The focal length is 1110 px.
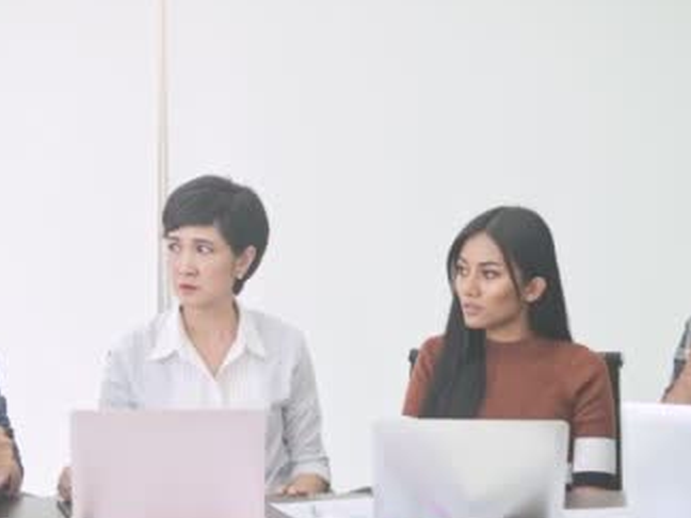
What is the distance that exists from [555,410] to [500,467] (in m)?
0.77

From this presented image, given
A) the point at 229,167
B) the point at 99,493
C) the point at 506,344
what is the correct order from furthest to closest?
the point at 229,167
the point at 506,344
the point at 99,493

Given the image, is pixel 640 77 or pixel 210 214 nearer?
pixel 210 214

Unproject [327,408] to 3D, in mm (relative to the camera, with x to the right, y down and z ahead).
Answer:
(-58, 475, 3519)

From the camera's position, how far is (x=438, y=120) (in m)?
3.50

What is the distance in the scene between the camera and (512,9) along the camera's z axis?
138 inches

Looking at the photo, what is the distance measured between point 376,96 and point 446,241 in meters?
0.50

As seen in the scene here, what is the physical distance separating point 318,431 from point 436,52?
142 cm

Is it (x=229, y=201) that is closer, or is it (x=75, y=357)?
(x=229, y=201)

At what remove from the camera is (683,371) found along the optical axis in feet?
7.37

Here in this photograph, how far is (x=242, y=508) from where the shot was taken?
5.50 ft

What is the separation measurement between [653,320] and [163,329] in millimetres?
1691

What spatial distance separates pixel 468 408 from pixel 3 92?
6.17 feet

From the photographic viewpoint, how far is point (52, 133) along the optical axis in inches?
136

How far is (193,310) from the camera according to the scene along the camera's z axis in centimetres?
262

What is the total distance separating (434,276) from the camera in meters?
3.50

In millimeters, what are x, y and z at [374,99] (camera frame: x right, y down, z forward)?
(90, -500, 3493)

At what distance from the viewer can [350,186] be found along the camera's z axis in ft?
11.4

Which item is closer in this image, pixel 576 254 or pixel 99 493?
pixel 99 493

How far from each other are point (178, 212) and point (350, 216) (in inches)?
39.3

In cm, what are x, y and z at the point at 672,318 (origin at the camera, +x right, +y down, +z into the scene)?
(104, 19, 355)

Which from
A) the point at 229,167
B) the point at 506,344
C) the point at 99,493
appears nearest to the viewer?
the point at 99,493

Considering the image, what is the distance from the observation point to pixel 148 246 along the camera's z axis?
3467 millimetres
